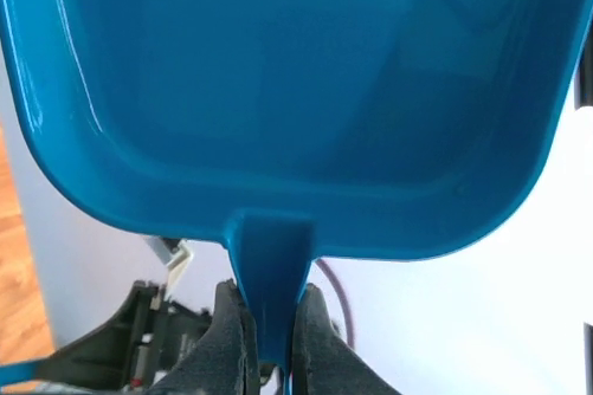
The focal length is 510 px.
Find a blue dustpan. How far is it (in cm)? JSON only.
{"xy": [291, 96], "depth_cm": 12.4}
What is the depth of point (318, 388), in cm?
7.5
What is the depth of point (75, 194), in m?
0.120
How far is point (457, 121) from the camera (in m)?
0.121
